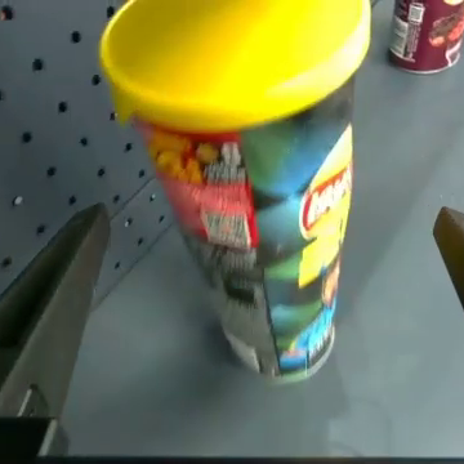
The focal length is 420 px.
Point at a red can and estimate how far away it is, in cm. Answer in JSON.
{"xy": [431, 21], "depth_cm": 36.3}
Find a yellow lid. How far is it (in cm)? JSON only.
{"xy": [219, 65], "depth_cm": 9.9}
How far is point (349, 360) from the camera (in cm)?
25.5
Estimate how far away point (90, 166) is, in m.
0.267
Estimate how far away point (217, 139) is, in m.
0.105
